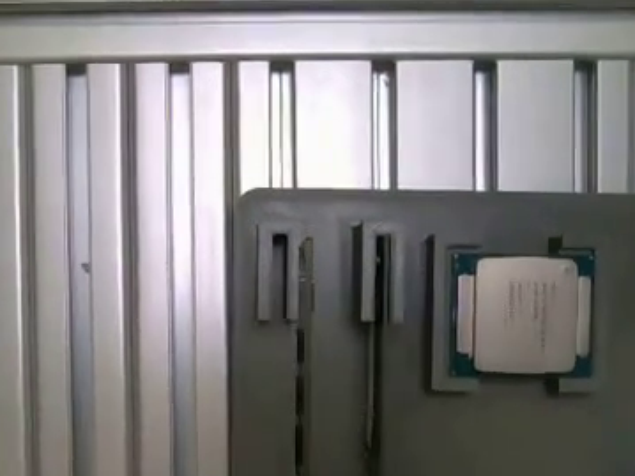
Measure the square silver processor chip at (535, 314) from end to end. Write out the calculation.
Actual size ≈ 5.0 cm
Endpoints: (455, 314), (591, 314)
Apparent size = 591 - 455 = 136 px
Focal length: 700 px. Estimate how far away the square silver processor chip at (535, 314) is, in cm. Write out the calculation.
Distance = focal length · actual size / apparent size = 700 · 5.0 / 136 = 25.7 cm
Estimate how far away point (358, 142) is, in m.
0.272
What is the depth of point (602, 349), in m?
0.256
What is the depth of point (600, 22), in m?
0.272
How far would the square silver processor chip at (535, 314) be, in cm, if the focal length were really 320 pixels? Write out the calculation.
Distance = focal length · actual size / apparent size = 320 · 5.0 / 136 = 11.8 cm
